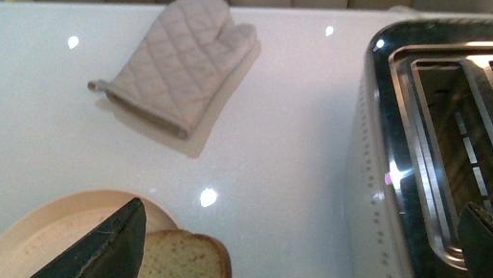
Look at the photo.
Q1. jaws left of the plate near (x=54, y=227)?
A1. no

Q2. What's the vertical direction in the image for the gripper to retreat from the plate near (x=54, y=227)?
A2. up

